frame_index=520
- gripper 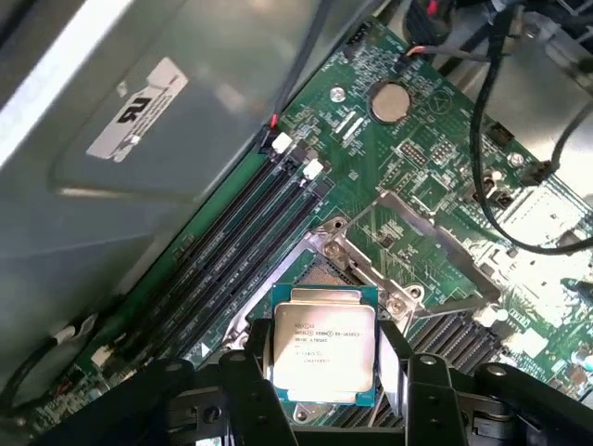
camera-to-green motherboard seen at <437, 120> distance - 19.6 centimeters
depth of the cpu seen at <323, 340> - 14.0 centimeters
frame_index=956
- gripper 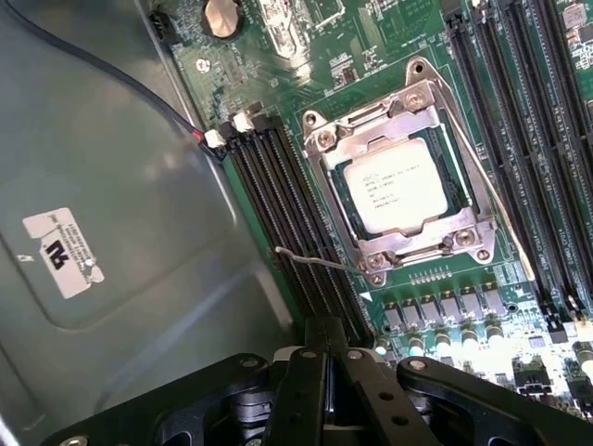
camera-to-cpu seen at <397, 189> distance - 17.9 centimeters
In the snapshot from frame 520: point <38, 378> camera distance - 18.4 centimeters
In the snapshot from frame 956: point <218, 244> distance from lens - 20.2 centimeters
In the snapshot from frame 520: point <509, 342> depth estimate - 18.3 centimeters
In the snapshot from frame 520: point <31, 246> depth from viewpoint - 9.7 centimeters
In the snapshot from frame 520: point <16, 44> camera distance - 5.1 centimeters
